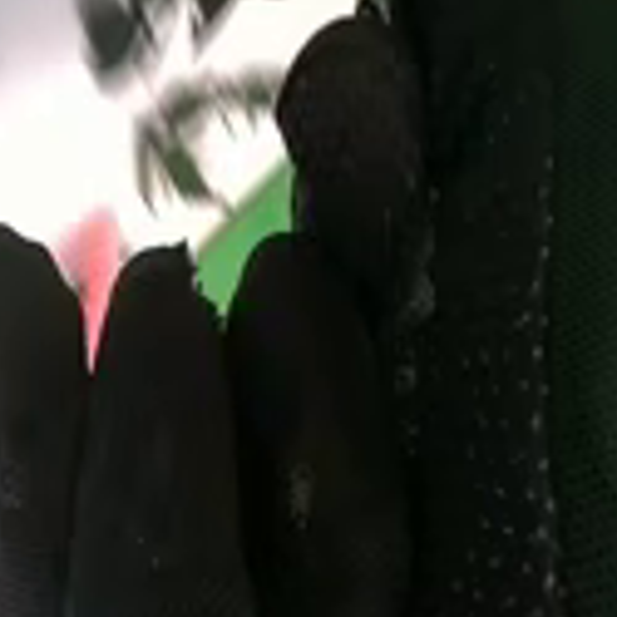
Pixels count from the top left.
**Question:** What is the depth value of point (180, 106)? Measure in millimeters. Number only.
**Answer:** 210

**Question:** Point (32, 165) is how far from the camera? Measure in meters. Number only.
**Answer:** 0.155

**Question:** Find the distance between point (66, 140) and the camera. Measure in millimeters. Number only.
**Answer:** 162

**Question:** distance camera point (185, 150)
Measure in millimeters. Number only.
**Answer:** 247

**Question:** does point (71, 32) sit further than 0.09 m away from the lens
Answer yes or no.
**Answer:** yes

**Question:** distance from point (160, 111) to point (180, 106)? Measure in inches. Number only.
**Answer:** 0.5

